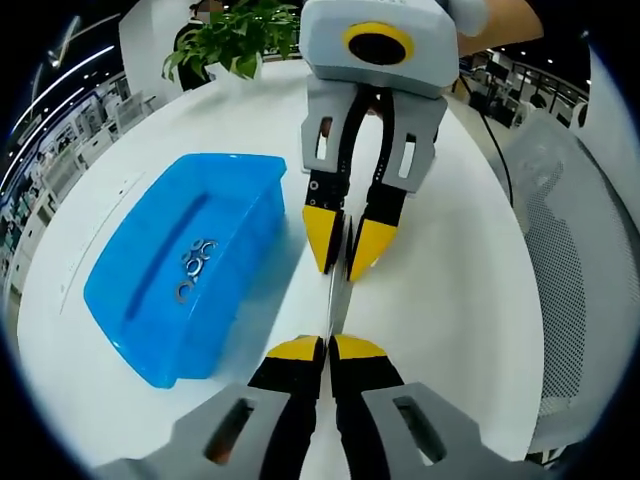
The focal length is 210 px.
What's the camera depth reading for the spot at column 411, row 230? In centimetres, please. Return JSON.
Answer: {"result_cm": 17.2}
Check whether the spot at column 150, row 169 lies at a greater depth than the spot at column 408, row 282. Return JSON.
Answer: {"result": true}
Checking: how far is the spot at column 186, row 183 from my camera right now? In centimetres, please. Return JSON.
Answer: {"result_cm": 17.0}
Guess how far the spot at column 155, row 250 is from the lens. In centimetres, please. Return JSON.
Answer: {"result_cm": 14.8}
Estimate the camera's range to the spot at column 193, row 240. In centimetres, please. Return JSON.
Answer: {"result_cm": 16.3}
